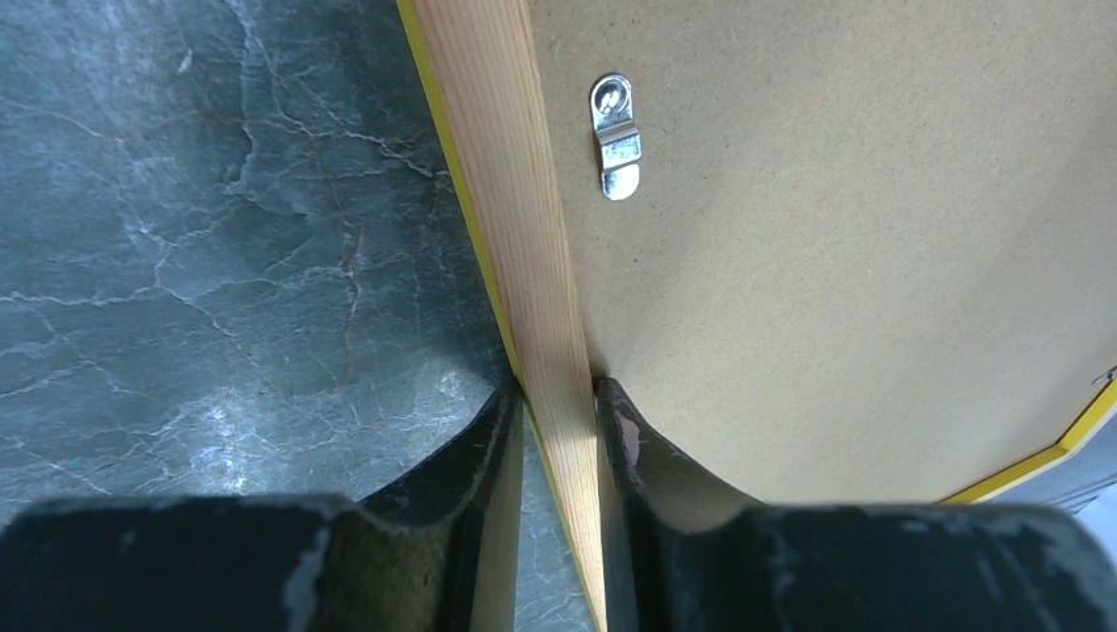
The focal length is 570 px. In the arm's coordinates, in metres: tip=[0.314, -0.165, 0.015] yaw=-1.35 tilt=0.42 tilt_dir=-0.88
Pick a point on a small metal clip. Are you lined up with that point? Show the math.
Small metal clip: pixel (610, 95)
Spot straight below the gripper: (554, 378)
Offset right in the picture ≈ 0.011 m
Offset up in the picture ≈ 0.074 m
Picture right, in the arm's axes = (cos(yaw), sin(yaw)) = (cos(-1.35), sin(-1.35)) = (0.219, -0.976)
Picture up, in the arm's axes = (-sin(yaw), cos(yaw)) = (0.976, 0.219)
Move = offset right × picture right + offset up × picture up = 0.011 × (0.219, -0.976) + 0.074 × (0.976, 0.219) = (0.075, 0.005) m
Goal = tip + move = (0.314, -0.165) + (0.075, 0.005) = (0.389, -0.160) m
Distance to move = √(0.075² + 0.005²) = 0.075 m
Lined up (within 0.02 m)? 0.075 ≥ 0.02, so no
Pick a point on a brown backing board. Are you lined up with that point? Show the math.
Brown backing board: pixel (847, 286)
Spot straight below the gripper: (554, 378)
Offset right in the picture ≈ 0.092 m
Offset up in the picture ≈ 0.008 m
Picture right, in the arm's axes = (cos(yaw), sin(yaw)) = (cos(-1.35), sin(-1.35)) = (0.219, -0.976)
Picture up, in the arm's axes = (-sin(yaw), cos(yaw)) = (0.976, 0.219)
Move = offset right × picture right + offset up × picture up = 0.092 × (0.219, -0.976) + 0.008 × (0.976, 0.219) = (0.028, -0.088) m
Goal = tip + move = (0.314, -0.165) + (0.028, -0.088) = (0.342, -0.253) m
Distance to move = √(0.028² + (-0.088)²) = 0.092 m
Lined up (within 0.02 m)? 0.092 ≥ 0.02, so no
